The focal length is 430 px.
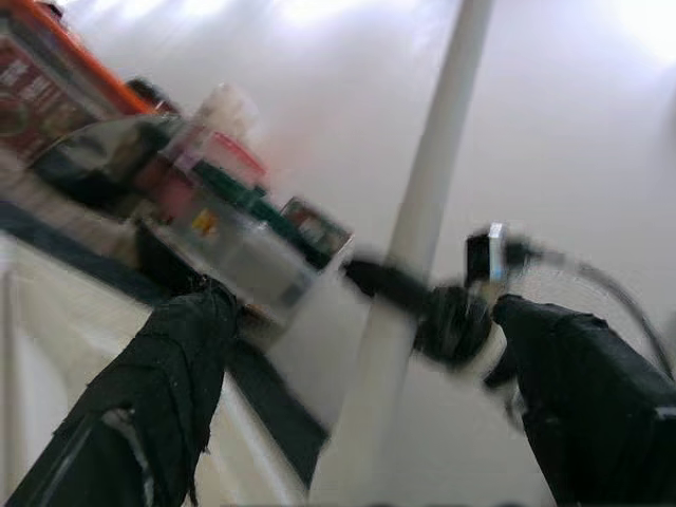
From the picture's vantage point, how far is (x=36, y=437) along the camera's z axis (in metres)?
0.242

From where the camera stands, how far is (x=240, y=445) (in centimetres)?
45.5

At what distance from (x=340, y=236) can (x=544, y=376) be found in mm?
974

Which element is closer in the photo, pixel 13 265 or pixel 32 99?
pixel 13 265

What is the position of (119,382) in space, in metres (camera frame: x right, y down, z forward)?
(-0.033, 0.019, 0.063)

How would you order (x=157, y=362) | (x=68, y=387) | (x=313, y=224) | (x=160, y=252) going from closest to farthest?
(x=157, y=362), (x=68, y=387), (x=160, y=252), (x=313, y=224)

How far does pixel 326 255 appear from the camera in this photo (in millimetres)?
1045

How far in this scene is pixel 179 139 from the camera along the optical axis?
108.7cm

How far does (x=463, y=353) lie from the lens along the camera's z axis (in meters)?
0.309

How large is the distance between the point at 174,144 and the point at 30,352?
885mm

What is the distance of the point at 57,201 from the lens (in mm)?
910

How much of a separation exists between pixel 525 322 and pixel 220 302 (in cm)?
6.7

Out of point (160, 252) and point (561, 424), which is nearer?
point (561, 424)

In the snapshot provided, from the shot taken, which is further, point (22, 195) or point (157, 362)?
point (22, 195)

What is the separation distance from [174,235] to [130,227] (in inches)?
5.20

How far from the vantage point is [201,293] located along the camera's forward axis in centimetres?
9.5

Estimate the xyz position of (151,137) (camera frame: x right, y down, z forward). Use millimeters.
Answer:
(-458, -277, 1027)

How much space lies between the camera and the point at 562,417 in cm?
7.7

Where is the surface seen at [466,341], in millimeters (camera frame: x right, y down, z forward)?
(87, 62, 306)

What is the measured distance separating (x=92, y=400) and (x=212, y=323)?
0.029 meters

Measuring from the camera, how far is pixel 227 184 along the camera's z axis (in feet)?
3.002

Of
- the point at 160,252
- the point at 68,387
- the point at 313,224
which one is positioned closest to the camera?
the point at 68,387
